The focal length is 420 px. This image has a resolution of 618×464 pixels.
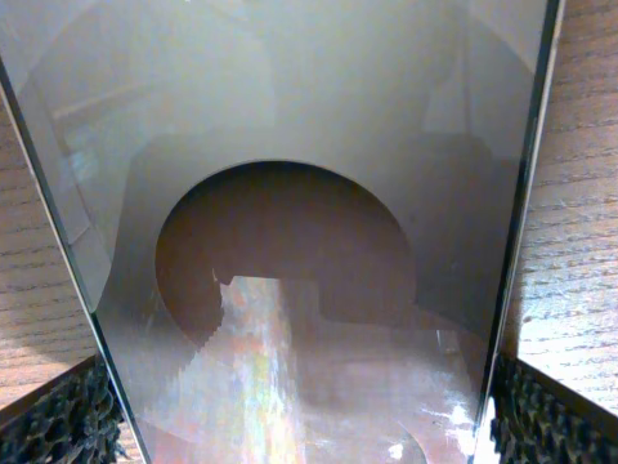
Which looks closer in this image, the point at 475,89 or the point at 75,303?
the point at 475,89

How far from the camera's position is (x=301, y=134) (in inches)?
2.75

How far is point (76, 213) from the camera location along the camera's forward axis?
0.079 m

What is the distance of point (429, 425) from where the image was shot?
0.330 ft

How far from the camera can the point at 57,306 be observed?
0.091 metres

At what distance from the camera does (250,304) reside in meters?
0.086

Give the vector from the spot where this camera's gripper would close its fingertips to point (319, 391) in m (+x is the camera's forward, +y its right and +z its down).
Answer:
(0.001, 0.001, 0.003)

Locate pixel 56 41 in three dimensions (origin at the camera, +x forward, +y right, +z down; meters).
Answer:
(0.065, -0.039, -0.029)

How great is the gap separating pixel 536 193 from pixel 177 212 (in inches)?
2.58

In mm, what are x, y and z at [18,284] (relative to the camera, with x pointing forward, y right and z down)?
(89, -61, 11)

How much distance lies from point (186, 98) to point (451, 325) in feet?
0.220

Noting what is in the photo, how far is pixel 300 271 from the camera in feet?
0.269

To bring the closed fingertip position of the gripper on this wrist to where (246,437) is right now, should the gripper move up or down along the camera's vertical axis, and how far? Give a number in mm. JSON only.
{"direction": "down", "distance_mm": 18}

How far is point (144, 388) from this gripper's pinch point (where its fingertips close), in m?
0.040

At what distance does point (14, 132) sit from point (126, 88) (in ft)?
0.078

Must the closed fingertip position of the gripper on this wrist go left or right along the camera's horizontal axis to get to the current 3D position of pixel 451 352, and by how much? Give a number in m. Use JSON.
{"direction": "right", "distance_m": 0.030}

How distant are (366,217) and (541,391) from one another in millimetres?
46

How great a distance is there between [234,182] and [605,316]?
0.268 feet

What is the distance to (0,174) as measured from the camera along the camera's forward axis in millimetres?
78

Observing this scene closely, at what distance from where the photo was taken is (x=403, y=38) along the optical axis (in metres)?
0.062

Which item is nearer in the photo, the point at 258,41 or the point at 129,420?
the point at 258,41

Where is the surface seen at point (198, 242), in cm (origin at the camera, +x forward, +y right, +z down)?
(8.0, -2.1, 0.2)

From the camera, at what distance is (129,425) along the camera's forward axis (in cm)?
10.6

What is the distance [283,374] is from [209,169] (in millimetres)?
49
